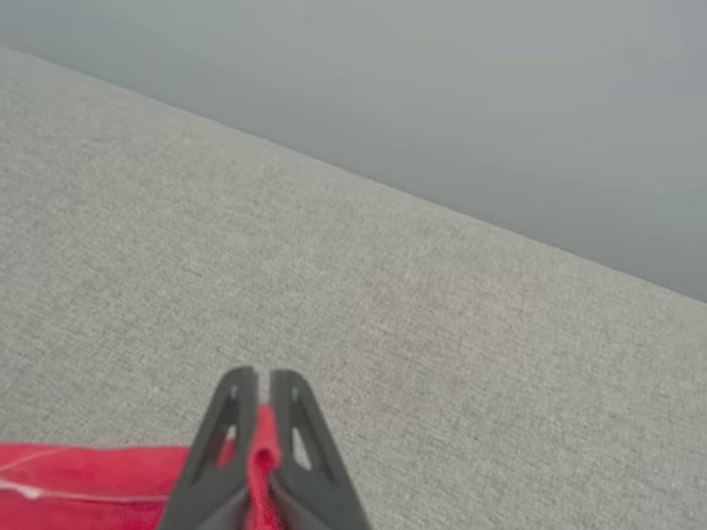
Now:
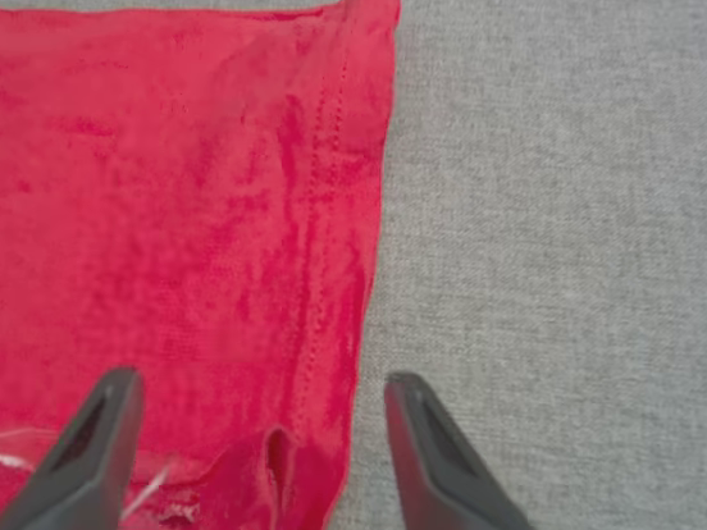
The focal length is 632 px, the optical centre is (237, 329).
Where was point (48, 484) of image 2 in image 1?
on the gripper
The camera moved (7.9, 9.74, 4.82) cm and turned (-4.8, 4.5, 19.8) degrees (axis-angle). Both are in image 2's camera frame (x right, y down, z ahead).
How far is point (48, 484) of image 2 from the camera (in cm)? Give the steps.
Same point in image 1: it moves with the camera, so can't triangulate
Depth by eye ~ 8.1 cm
